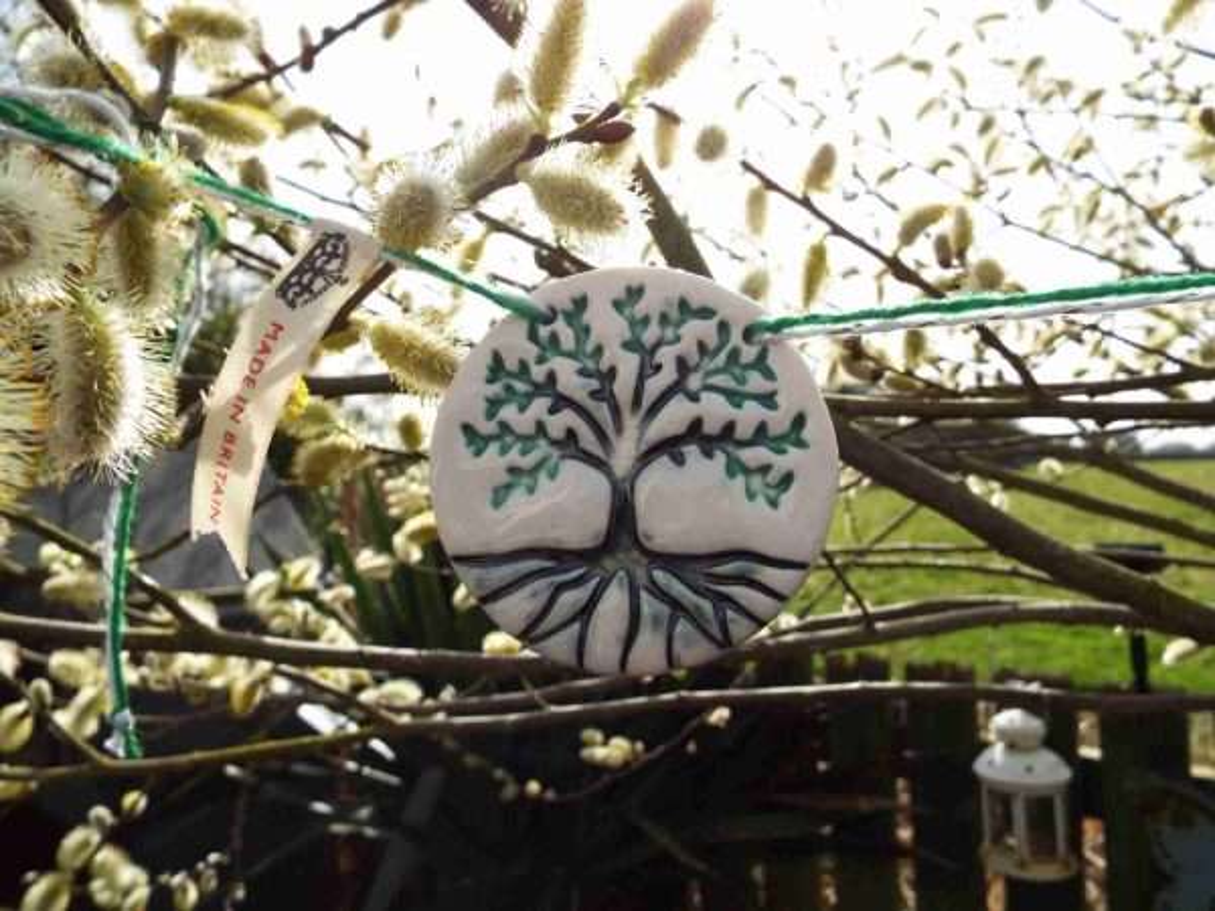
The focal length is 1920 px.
Which is closer: the willow branch seen at (896,270), the ceramic disc ornament?
A: the willow branch B: the ceramic disc ornament
=> B: the ceramic disc ornament
The fabric label tag is how far from the camera?
A: 519 millimeters B: 362 millimeters C: 177 millimeters D: 253 millimeters
=> B: 362 millimeters
What is the Euclidean distance between the ceramic disc ornament seen at (634,472) and the fabric label tag seen at (268,377)?
A: 50 millimeters B: 74 millimeters C: 34 millimeters D: 23 millimeters
=> B: 74 millimeters
